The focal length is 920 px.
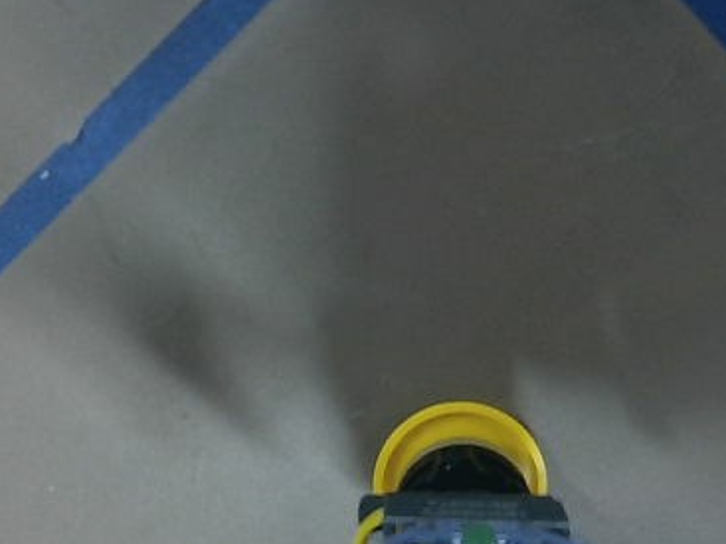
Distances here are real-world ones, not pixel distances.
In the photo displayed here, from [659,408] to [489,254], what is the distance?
0.173 feet

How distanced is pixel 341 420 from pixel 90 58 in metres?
0.10

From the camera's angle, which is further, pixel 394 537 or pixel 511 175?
pixel 511 175

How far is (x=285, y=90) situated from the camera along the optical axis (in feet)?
0.64

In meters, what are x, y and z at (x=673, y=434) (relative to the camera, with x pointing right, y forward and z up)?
(0.071, 0.206, -0.037)

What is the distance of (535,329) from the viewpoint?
20.3 centimetres

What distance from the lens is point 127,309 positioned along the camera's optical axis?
207 millimetres

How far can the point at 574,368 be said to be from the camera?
0.670 ft

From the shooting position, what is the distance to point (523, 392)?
0.21 meters

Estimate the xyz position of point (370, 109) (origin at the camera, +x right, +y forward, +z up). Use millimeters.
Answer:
(2, 196, 35)

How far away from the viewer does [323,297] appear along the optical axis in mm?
204

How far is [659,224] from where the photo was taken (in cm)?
19.7

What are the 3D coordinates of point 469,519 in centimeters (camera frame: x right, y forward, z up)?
(1.8, 15.7, -4.2)

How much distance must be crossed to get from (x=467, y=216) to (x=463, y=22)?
0.135 feet

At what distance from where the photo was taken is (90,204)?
0.665 feet

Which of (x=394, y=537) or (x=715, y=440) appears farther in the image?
(x=715, y=440)

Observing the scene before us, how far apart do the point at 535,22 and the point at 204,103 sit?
7.2 centimetres

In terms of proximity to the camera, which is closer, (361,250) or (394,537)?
(394,537)

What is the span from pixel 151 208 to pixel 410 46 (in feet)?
0.22

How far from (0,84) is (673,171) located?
0.14 meters

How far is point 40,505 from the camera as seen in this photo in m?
0.22
